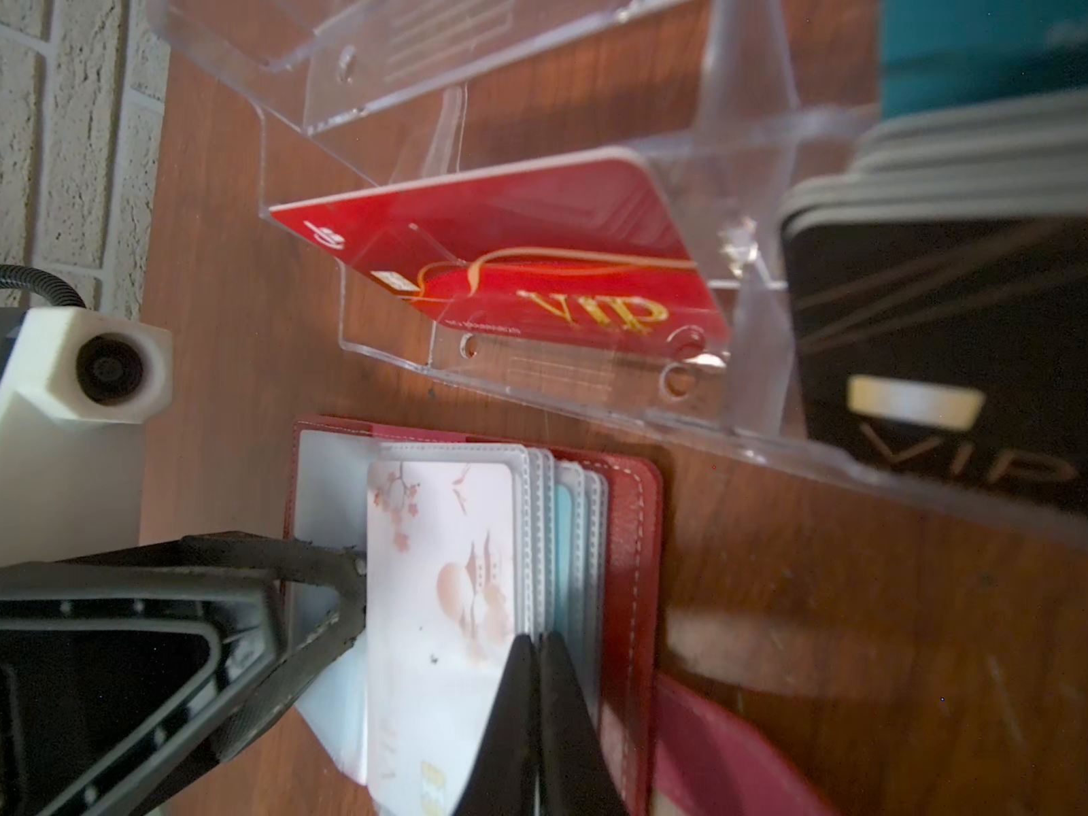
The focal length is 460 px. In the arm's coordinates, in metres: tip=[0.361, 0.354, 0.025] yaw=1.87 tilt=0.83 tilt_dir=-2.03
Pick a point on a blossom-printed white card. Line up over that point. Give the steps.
Blossom-printed white card: at (438, 616)
Spot straight below the gripper: (579, 631)
Error right in the picture ≈ -0.029 m
Error up in the picture ≈ 0.002 m
Picture right, in the arm's axes = (cos(yaw), sin(yaw)) = (cos(1.87), sin(1.87)) = (-0.295, 0.956)
Picture up, in the arm's axes = (-sin(yaw), cos(yaw)) = (-0.956, -0.295)
Move = error right · picture right + error up · picture up = -0.029 · (-0.295, 0.956) + 0.002 · (-0.956, -0.295) = (0.007, -0.028) m
New position = tip + move = (0.361, 0.354) + (0.007, -0.028) = (0.368, 0.326) m
Distance to move = √(0.007² + (-0.028)²) = 0.029 m
Lined up already (within 0.02 m)? 0.029 ≥ 0.02, so no
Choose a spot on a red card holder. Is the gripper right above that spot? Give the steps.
Red card holder: at (634, 477)
Spot straight below the gripper: (579, 631)
Error right in the picture ≈ 0.017 m
Error up in the picture ≈ 0.035 m
Picture right, in the arm's axes = (cos(yaw), sin(yaw)) = (cos(1.87), sin(1.87)) = (-0.295, 0.956)
Picture up, in the arm's axes = (-sin(yaw), cos(yaw)) = (-0.956, -0.295)
Move = error right · picture right + error up · picture up = 0.017 · (-0.295, 0.956) + 0.035 · (-0.956, -0.295) = (-0.038, 0.006) m
New position = tip + move = (0.361, 0.354) + (-0.038, 0.006) = (0.323, 0.360) m
Distance to move = √((-0.038)² + 0.006²) = 0.038 m
Lined up (within 0.02 m)? 0.038 ≥ 0.02, so no
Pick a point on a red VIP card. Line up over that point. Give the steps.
Red VIP card: at (538, 250)
Spot straight below the gripper: (579, 631)
Error right in the picture ≈ 0.019 m (measured parallel to the ground, though from here the point appears left of the landing spot)
Error up in the picture ≈ 0.069 m
Picture right, in the arm's axes = (cos(yaw), sin(yaw)) = (cos(1.87), sin(1.87)) = (-0.295, 0.956)
Picture up, in the arm's axes = (-sin(yaw), cos(yaw)) = (-0.956, -0.295)
Move = error right · picture right + error up · picture up = 0.019 · (-0.295, 0.956) + 0.069 · (-0.956, -0.295) = (-0.072, -0.002) m
New position = tip + move = (0.361, 0.354) + (-0.072, -0.002) = (0.289, 0.352) m
Distance to move = √((-0.072)² + (-0.002)²) = 0.072 m
Lined up already (within 0.02 m)? 0.072 ≥ 0.02, so no
